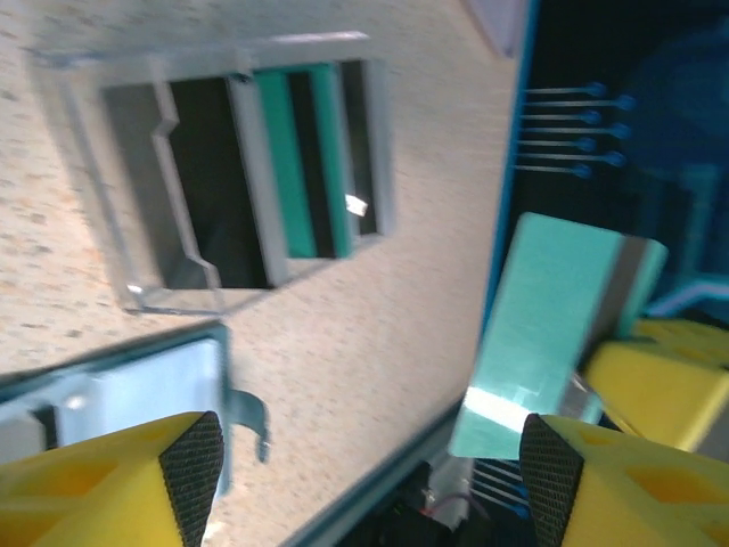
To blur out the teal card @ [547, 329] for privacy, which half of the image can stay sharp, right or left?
Left
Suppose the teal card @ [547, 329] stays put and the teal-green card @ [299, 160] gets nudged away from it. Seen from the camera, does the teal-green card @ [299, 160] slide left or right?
Left
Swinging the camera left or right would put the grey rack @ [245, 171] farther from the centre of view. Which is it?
Right
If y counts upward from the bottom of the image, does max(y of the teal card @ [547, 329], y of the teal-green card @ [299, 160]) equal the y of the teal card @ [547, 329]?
No
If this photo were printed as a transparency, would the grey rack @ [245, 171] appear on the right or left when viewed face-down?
Right
